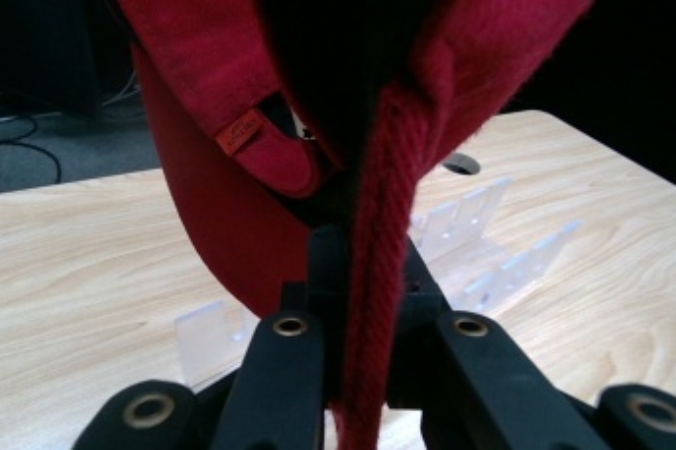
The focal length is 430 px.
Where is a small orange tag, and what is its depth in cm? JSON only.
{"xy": [240, 130], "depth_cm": 13.6}
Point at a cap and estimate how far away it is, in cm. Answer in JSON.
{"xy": [378, 244], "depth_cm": 6.6}
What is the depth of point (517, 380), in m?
0.062
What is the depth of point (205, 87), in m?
0.134
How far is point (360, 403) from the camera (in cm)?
7.7
